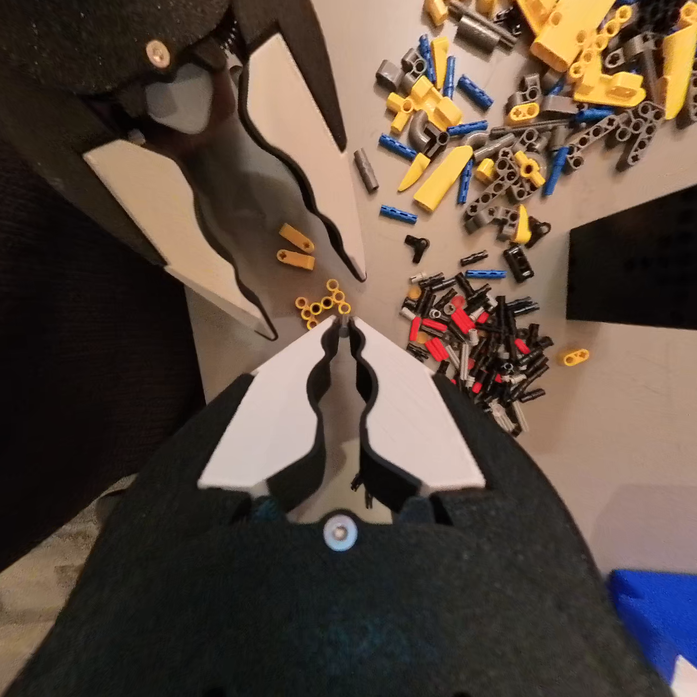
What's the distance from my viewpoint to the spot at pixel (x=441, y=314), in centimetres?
18.9cm.

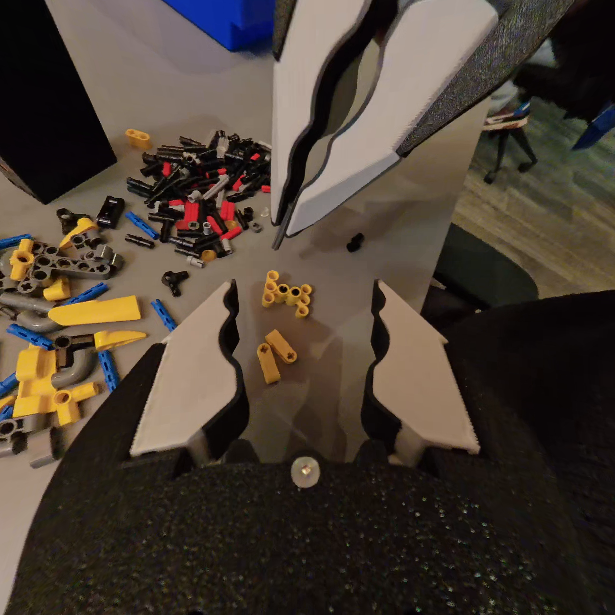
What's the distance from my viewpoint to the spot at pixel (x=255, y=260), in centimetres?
18.5cm.

